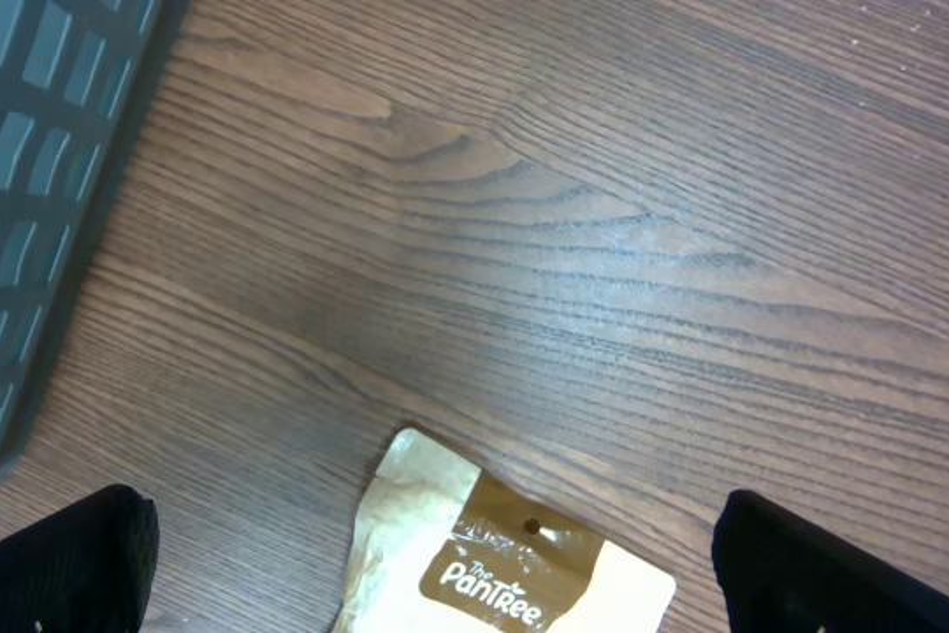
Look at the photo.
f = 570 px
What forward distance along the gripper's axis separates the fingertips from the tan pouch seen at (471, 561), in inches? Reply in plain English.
The gripper's remaining advance to be level with the tan pouch seen at (471, 561) is 4.7 in.

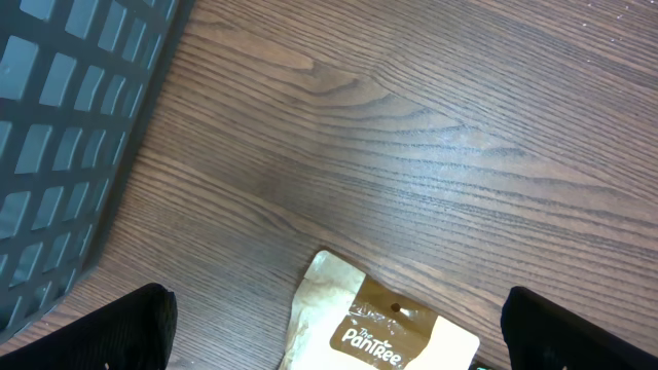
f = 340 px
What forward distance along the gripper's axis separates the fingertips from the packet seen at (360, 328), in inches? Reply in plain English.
The gripper's remaining advance to be level with the packet seen at (360, 328) is 4.5 in.

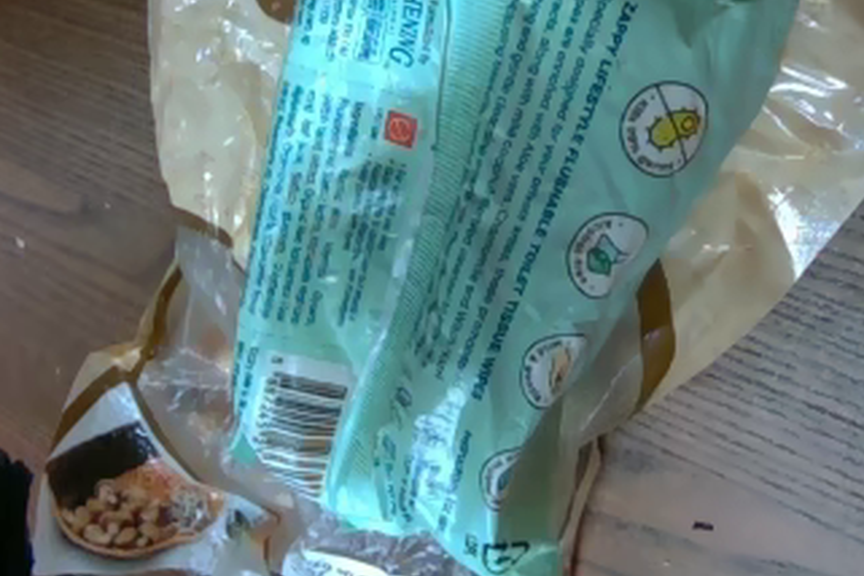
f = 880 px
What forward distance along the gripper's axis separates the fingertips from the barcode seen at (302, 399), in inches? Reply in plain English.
The gripper's remaining advance to be level with the barcode seen at (302, 399) is 1.9 in.

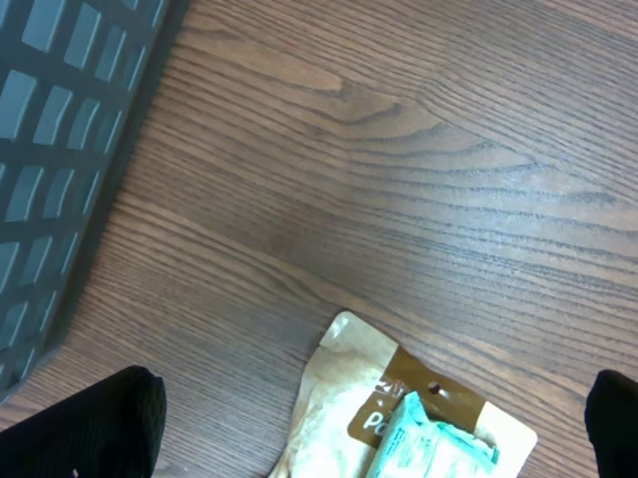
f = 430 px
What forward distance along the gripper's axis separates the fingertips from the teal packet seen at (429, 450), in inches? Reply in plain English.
The gripper's remaining advance to be level with the teal packet seen at (429, 450) is 3.9 in.

